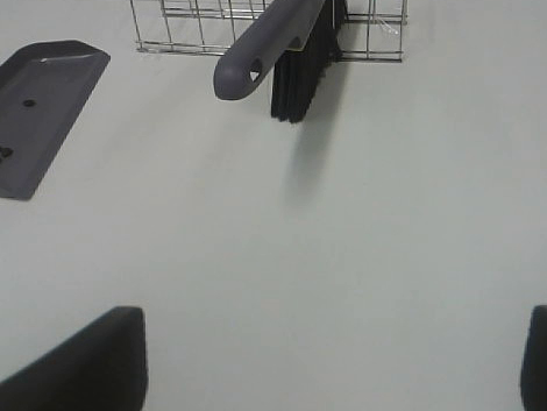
1. Tell me the along-axis distance from the gripper's tips to the handle seen at column 282, row 28. In metres, please. Roughly is fine.
Approx. 0.38 meters
2. Which way is the handle seen at column 282, row 28, left or right of the gripper jaws?
Left
